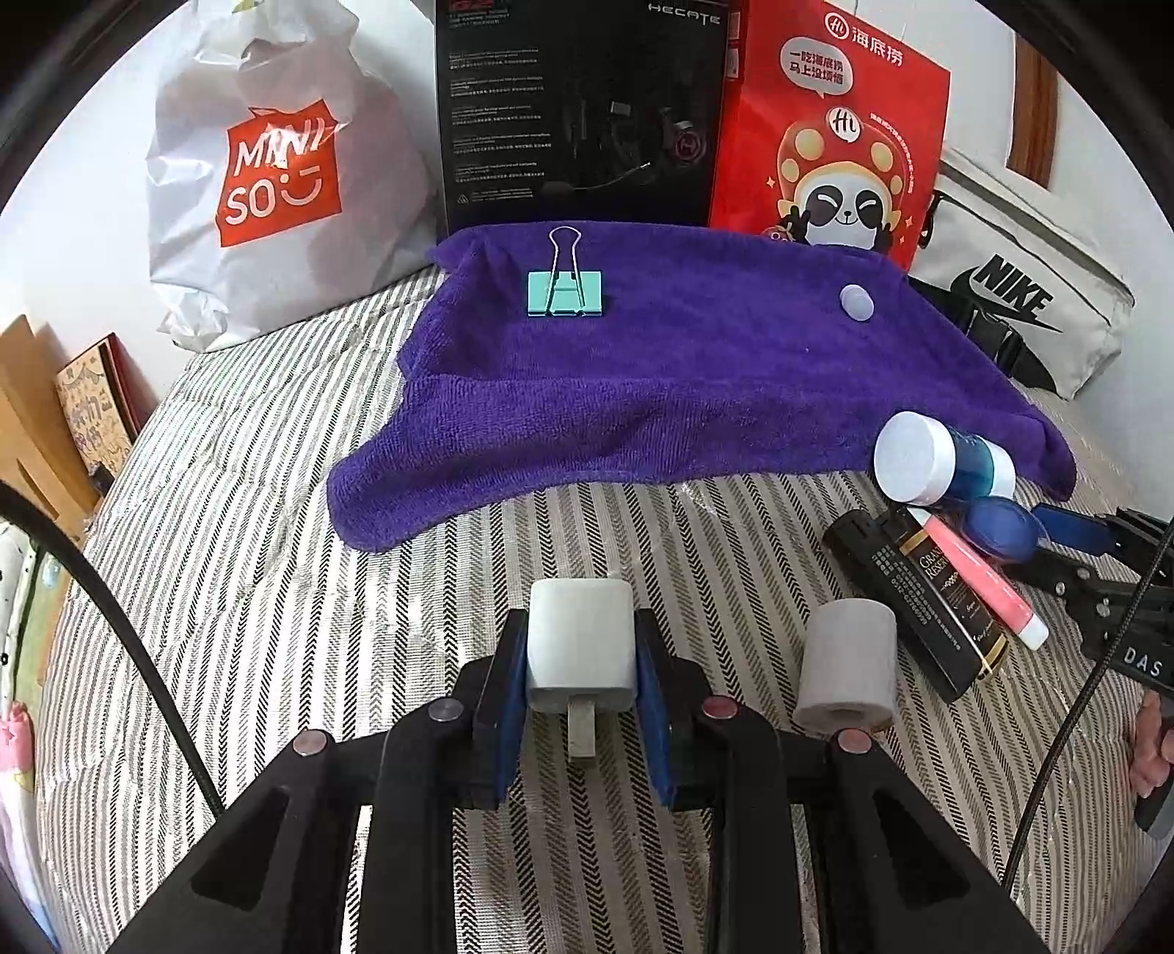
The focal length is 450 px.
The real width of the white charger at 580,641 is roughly 2.5 centimetres.
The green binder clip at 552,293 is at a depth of 23.0 centimetres.
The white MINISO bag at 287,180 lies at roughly 16.4 centimetres from the camera.
